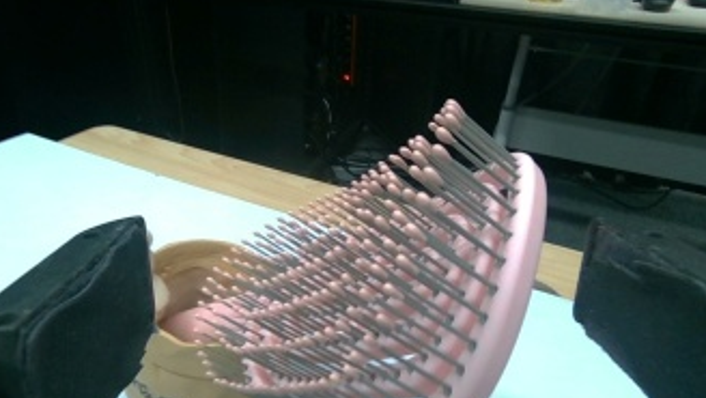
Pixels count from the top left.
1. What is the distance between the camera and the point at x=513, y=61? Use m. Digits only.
1.545
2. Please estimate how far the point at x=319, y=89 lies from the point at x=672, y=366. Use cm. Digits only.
178.0
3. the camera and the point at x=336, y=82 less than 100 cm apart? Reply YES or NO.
NO.
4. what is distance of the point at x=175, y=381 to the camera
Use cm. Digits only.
19.0
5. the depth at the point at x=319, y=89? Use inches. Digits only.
70.3
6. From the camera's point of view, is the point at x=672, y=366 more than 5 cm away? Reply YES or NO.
YES.
